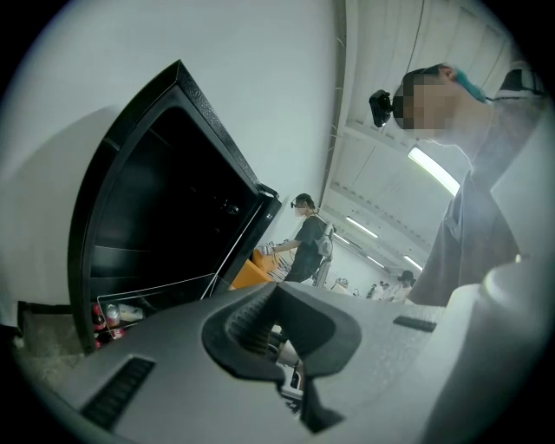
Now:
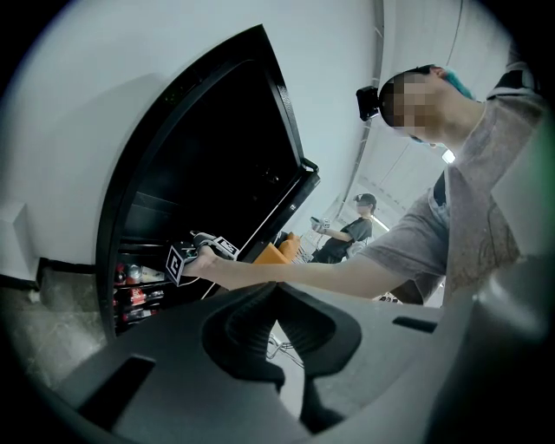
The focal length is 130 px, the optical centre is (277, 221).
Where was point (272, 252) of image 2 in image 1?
[251, 269]
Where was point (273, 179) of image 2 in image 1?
[232, 209]
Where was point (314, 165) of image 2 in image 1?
[273, 191]
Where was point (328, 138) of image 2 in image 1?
[294, 151]
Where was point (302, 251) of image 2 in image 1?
[284, 262]
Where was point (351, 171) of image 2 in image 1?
[322, 178]
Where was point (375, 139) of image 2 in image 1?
[342, 145]
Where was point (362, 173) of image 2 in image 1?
[333, 178]
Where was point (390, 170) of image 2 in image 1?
[359, 173]
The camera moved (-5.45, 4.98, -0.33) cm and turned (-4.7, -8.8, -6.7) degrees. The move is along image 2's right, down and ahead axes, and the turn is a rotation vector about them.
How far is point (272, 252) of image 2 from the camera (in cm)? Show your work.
Same point in image 1: (251, 269)
Lens distortion: small
With the camera's turn undone = (251, 269) rotated by (4.7, 8.8, 6.7) degrees = (267, 254)
Disparity in x = 267 - 272 = -5 px, too small to triangulate
Depth by eye ≈ 131.3 cm
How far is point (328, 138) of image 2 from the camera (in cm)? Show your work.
Same point in image 1: (294, 151)
Lens distortion: too large to triangulate
Depth by eye ≈ 106.9 cm
